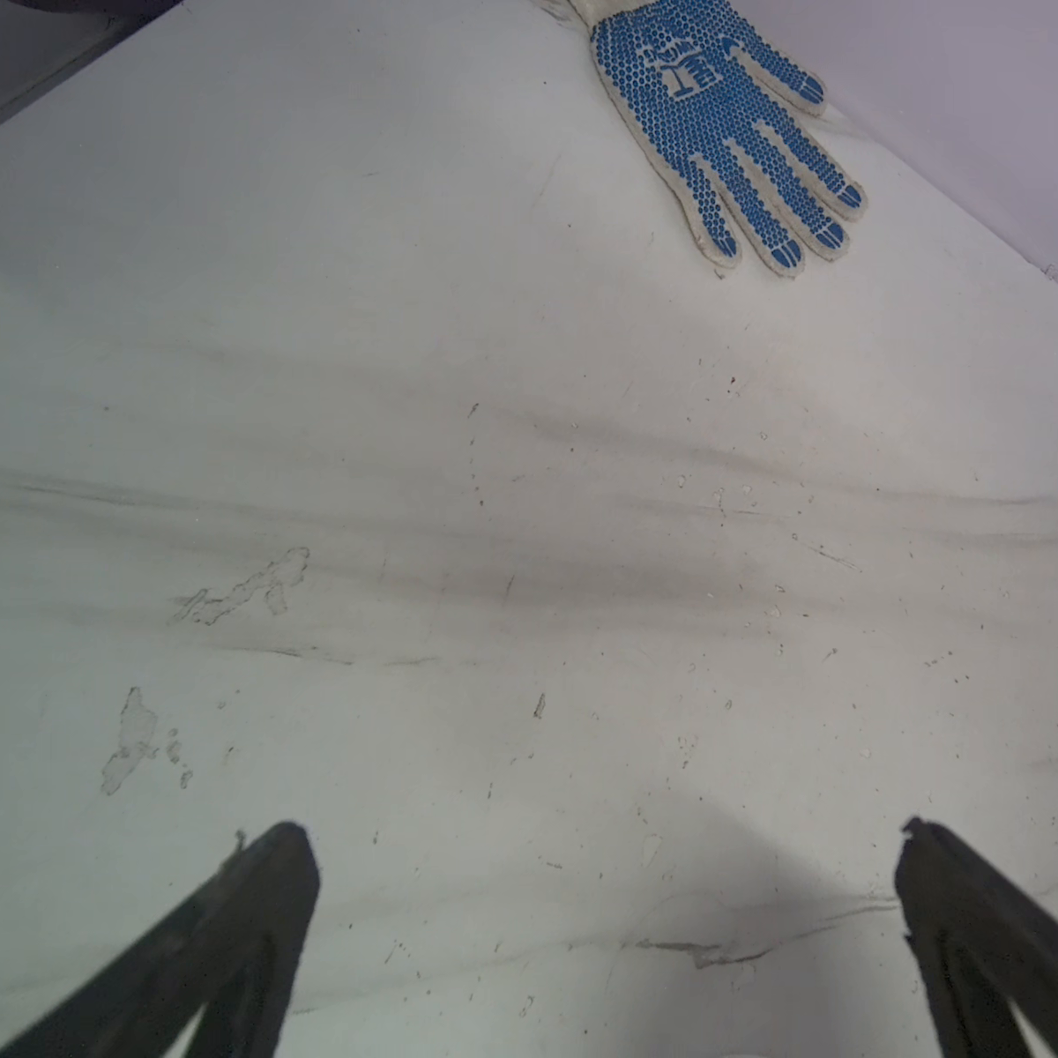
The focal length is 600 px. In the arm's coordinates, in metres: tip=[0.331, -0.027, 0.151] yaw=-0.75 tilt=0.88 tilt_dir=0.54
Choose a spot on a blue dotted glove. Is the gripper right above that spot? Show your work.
Blue dotted glove: pixel (686, 63)
Spot straight below the gripper: (496, 804)
Error right in the picture ~ 0.080 m
Error up in the picture ~ 0.368 m
Picture right, in the arm's axes = (cos(yaw), sin(yaw)) = (cos(-0.75), sin(-0.75)) = (0.732, -0.682)
Picture up, in the arm's axes = (-sin(yaw), cos(yaw)) = (0.682, 0.732)
Move = error right * picture right + error up * picture up = 0.080 * (0.732, -0.682) + 0.368 * (0.682, 0.732) = (0.310, 0.215) m
Target = tip + move = (0.331, -0.027) + (0.310, 0.215) = (0.641, 0.188) m
Distance to move = sqrt(0.310**2 + 0.215**2) = 0.377 m
Lined up (within 0.02 m)? 0.377 >= 0.02, so no
